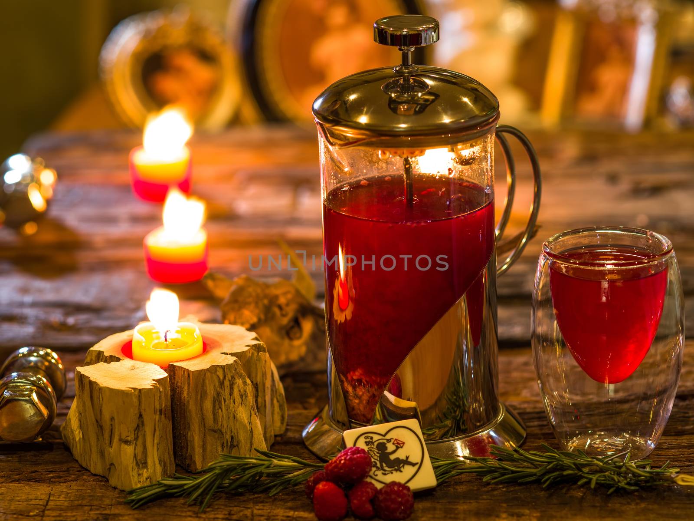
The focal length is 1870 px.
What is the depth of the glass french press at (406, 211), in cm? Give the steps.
Edge pixels: (436, 19), (422, 430)
Actual size ≈ 21.7 cm
Size in the image = √((436 - 422)² + (430 - 19)²) = 411 px
Depth = focal length · actual size / size in the image = 1870 · 21.7 / 411 = 98.7 cm
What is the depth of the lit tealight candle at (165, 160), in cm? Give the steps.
Edge pixels: (166, 107), (161, 202)
Actual size ≈ 7.4 cm
Size in the image = √((166 - 161)² + (202 - 107)²) = 95 px
Depth = focal length · actual size / size in the image = 1870 · 7.4 / 95 = 145.7 cm
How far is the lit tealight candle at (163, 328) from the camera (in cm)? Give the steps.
Edge pixels: (163, 289), (163, 368)
Actual size ≈ 4.3 cm
Size in the image = 368 - 289 = 79 px
Depth = focal length · actual size / size in the image = 1870 · 4.3 / 79 = 101.8 cm
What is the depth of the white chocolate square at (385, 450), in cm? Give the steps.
Edge pixels: (345, 445), (421, 430)
Actual size ≈ 4.0 cm
Size in the image = √((421 - 345)² + (445 - 430)²) = 77 px
Depth = focal length · actual size / size in the image = 1870 · 4.0 / 77 = 97.1 cm
